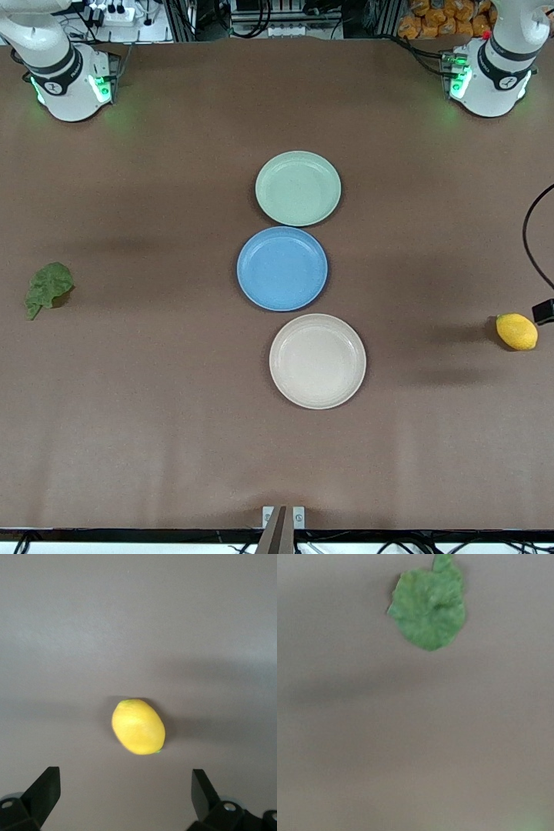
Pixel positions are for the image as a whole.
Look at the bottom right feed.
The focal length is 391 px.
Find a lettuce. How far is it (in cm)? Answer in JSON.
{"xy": [429, 609], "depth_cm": 50.0}
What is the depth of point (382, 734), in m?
0.591
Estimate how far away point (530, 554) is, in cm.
48.5
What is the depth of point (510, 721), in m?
0.589
